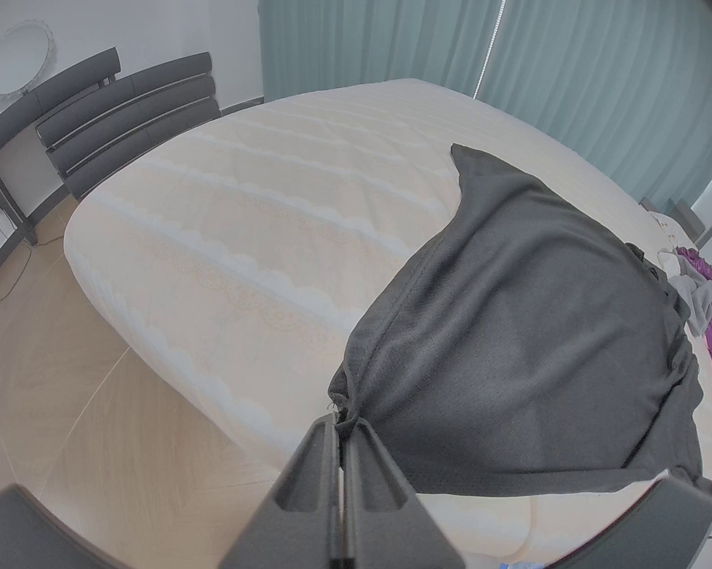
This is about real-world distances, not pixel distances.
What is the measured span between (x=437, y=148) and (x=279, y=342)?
35.3cm

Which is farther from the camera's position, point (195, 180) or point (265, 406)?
point (195, 180)

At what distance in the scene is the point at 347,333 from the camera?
0.13 metres

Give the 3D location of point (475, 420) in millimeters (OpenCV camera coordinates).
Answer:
(64, 71, 105)

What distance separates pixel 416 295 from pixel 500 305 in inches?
2.46

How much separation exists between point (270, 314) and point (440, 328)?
0.330 ft

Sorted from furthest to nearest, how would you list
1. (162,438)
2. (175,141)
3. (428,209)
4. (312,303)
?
(162,438) > (175,141) > (428,209) > (312,303)

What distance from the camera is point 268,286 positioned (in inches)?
5.66

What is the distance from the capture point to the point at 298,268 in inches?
6.06

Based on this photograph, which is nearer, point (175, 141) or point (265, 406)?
point (265, 406)

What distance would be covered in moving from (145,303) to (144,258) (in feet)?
0.14

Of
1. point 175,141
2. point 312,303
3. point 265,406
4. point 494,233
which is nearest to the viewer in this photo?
point 265,406

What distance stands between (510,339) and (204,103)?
2.17 metres

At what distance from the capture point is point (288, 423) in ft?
0.35

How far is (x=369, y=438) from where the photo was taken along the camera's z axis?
7.0 centimetres

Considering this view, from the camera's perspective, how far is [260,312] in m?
0.13

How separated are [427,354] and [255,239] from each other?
141mm

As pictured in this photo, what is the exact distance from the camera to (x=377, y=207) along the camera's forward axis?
0.20 meters

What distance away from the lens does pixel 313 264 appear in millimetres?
158

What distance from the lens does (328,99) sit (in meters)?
0.45

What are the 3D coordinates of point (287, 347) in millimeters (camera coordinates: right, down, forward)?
(-38, 35, 124)

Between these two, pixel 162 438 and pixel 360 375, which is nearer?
pixel 360 375

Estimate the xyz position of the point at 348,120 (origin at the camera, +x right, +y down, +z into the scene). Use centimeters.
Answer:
(-1.0, -27.8, 35.4)
